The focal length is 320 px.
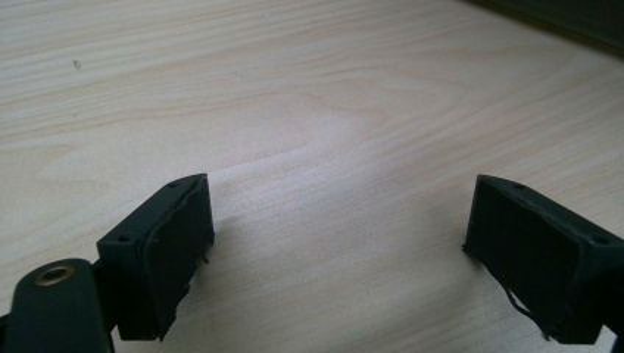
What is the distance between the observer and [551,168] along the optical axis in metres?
0.12

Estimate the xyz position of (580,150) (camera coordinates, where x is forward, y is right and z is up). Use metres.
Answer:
(0.118, 0.100, 0.010)

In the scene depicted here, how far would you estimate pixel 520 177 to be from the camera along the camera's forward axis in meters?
0.11

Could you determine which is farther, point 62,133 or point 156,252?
point 62,133

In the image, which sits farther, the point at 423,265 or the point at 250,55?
the point at 250,55

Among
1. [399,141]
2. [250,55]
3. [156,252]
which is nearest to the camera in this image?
[156,252]

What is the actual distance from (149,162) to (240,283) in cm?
5.7

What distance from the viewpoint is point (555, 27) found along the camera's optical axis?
0.496 ft

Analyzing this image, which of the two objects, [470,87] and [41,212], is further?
[470,87]

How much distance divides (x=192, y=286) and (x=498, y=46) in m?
0.16

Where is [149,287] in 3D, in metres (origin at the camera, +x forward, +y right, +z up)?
(0.060, -0.031, -0.021)

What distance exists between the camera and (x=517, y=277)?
7.2 centimetres

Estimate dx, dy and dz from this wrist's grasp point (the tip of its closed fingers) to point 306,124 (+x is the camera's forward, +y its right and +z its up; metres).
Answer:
(0.011, -0.012, 0.028)

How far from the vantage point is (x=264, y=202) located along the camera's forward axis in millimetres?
110

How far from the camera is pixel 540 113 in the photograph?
0.13m

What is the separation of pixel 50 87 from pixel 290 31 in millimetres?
107

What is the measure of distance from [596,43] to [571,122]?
53 millimetres

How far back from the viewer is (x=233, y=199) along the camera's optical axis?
4.34 inches

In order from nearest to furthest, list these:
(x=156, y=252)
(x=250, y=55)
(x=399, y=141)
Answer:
(x=156, y=252)
(x=399, y=141)
(x=250, y=55)

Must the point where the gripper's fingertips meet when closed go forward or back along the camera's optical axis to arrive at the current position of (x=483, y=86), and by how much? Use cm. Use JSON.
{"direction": "forward", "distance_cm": 2.0}

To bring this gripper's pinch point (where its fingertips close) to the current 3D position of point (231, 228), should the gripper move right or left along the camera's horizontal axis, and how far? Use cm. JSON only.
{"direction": "left", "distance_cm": 3.6}

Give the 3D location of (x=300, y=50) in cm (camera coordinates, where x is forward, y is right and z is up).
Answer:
(14.4, -0.5, 5.7)

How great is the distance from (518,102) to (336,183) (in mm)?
84

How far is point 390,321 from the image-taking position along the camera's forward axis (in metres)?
0.09

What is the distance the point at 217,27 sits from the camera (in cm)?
15.3

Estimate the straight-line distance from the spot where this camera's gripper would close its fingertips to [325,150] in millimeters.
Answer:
19

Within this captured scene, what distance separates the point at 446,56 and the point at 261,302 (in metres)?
0.13
